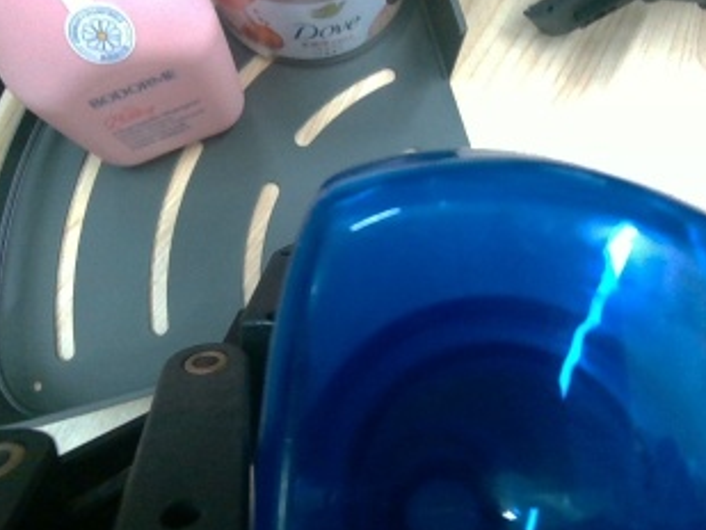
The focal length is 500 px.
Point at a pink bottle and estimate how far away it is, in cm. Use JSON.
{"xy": [113, 58], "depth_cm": 14.4}
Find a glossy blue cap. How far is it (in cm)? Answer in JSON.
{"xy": [485, 279], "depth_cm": 6.8}
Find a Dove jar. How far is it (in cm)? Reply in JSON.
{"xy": [305, 26], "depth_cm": 19.6}
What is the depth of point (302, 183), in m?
0.221
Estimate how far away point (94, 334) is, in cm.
20.9
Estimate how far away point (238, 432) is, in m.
0.063
